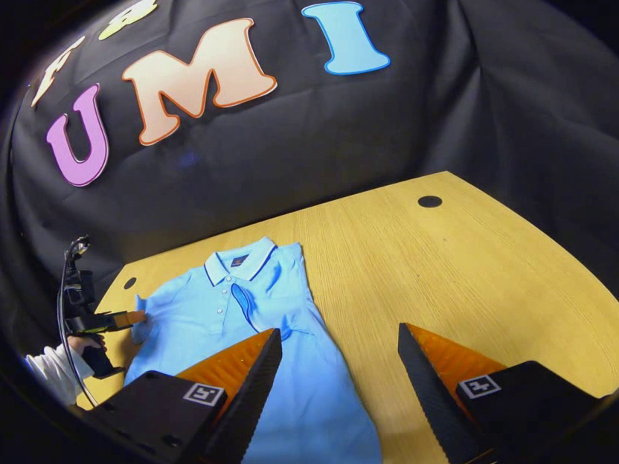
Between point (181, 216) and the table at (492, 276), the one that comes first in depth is the table at (492, 276).
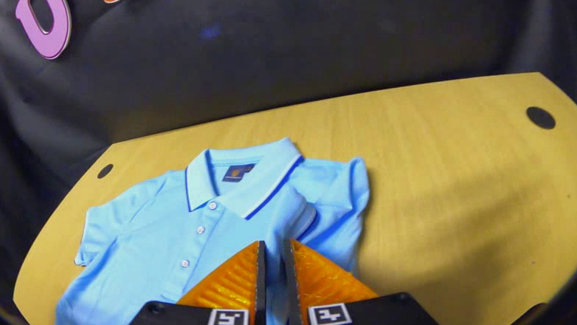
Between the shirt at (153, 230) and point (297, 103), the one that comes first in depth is the shirt at (153, 230).
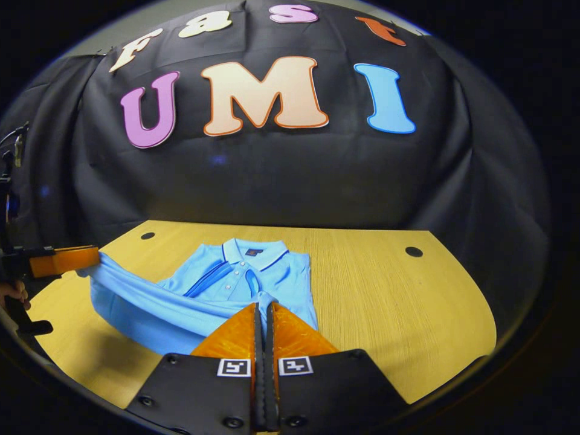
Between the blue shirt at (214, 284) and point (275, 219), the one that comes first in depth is the blue shirt at (214, 284).
